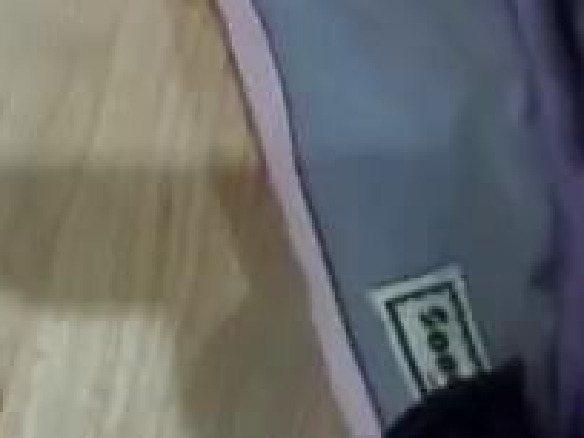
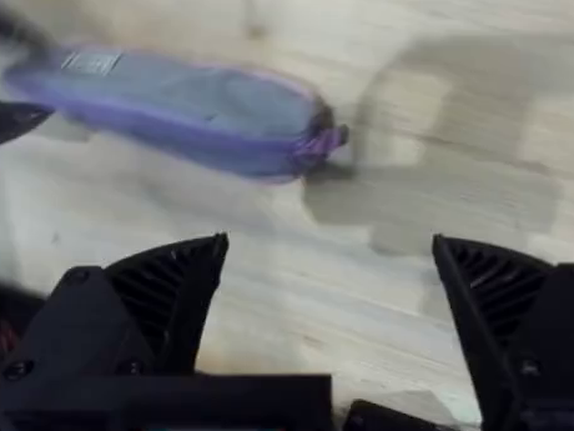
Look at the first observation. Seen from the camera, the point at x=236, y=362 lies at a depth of 10.2 inches.
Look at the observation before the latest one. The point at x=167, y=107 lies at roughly 10.3 inches from the camera.
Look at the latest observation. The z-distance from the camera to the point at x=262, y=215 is 15.7 inches.
